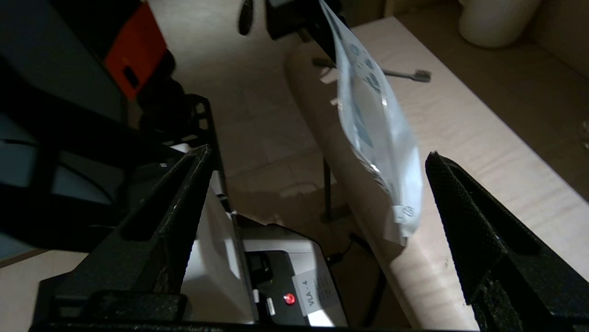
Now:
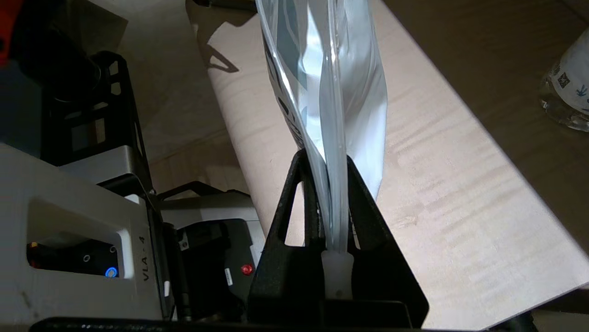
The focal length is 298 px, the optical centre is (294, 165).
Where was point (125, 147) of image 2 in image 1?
[216, 172]
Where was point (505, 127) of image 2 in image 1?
[558, 160]
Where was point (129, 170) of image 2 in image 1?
[221, 191]
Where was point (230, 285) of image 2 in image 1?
[272, 314]
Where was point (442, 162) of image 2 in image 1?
[515, 183]
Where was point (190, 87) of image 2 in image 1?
[223, 131]
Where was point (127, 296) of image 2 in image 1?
[240, 293]
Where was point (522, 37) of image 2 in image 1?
[559, 98]
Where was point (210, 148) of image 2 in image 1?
[241, 186]
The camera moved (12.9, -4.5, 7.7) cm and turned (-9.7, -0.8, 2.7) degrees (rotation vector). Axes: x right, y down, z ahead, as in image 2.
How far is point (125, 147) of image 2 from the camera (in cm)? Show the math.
Same point in image 1: (216, 172)
Lens distortion: small
With the camera's turn undone = (216, 172) rotated by (9.7, 0.8, -2.7) degrees = (219, 125)
Shift in x = 219 - 125 = 94 px
Pixels from centre = 219 - 294 = -75 px
Depth = (focal length · move right - pixels from centre · move ahead) / shift = (298 · 12.9 - (-75) · 7.7) / 94 = (3844.2 - (-577.5)) / 94 = 4421.7 / 94 = 47.0 cm
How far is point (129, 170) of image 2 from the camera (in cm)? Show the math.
Same point in image 1: (221, 191)
Lens distortion: small
With the camera's turn undone = (221, 191) rotated by (9.7, 0.8, -2.7) degrees = (226, 144)
Shift in x = 226 - 129 = 97 px
Pixels from centre = 226 - 294 = -68 px
Depth = (focal length · move right - pixels from centre · move ahead) / shift = (298 · 12.9 - (-68) · 7.7) / 97 = (3844.2 - (-523.6)) / 97 = 4367.8 / 97 = 45.0 cm
